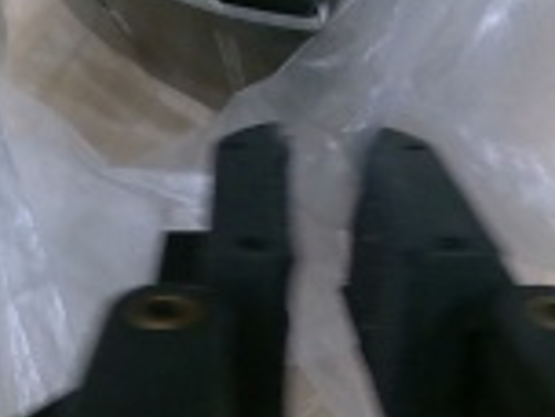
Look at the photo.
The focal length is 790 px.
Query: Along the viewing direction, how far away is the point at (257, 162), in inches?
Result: About 3.9 inches
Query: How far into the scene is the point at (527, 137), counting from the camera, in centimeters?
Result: About 11.9 centimeters
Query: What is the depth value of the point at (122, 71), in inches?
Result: About 5.2 inches
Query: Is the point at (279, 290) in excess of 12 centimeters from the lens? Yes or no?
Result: No
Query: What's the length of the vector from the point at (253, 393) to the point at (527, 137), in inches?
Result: About 2.4 inches
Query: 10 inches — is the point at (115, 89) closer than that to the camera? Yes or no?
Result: Yes
